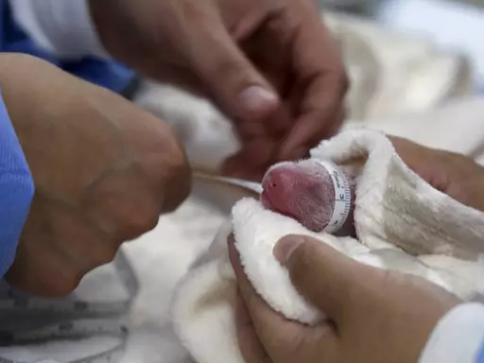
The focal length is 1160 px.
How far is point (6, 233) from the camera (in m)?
0.496
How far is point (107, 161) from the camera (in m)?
0.535
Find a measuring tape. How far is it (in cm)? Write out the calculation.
Location: (337, 197)
Opposite edges: (335, 164), (339, 229)
Span in the image = √((339 − 335)² + (229 − 164)²) = 65 px
Physical span ≈ 2.8 cm
Distance = focal length × physical span / span in the image = 1160 × 2.8 / 65 = 50.0 cm
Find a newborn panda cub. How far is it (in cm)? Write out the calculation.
Location: (311, 195)
Opposite edges: (265, 175), (353, 213)
Span in the image = √((353 − 265)² + (213 − 175)²) = 96 px
Physical span ≈ 4.2 cm
Distance = focal length × physical span / span in the image = 1160 × 4.2 / 96 = 50.8 cm
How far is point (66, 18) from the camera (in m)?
0.734
